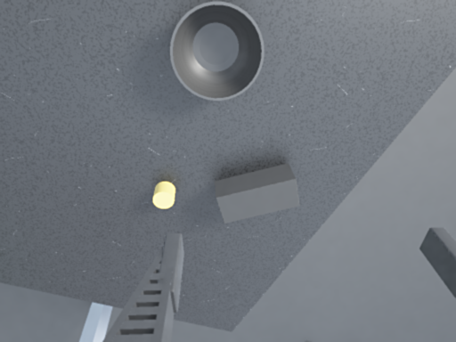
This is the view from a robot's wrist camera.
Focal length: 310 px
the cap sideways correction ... 5 in left
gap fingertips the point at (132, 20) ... 14 in
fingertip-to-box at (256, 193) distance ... 13 in
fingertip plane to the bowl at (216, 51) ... 13 in
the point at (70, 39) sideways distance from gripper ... 8 in left
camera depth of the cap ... 19 in
